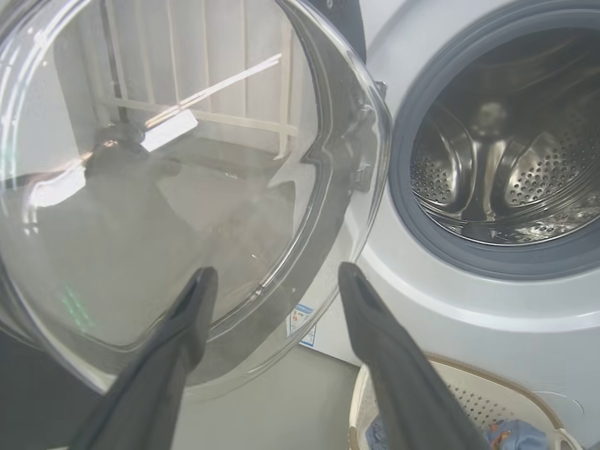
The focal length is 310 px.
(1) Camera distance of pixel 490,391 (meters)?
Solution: Somewhere near 0.496 meters.
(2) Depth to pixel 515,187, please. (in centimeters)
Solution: 64.7 centimeters.
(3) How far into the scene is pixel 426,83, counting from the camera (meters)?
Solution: About 0.348 meters.
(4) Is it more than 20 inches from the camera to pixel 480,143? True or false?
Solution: True.
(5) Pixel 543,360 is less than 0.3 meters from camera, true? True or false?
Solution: False.
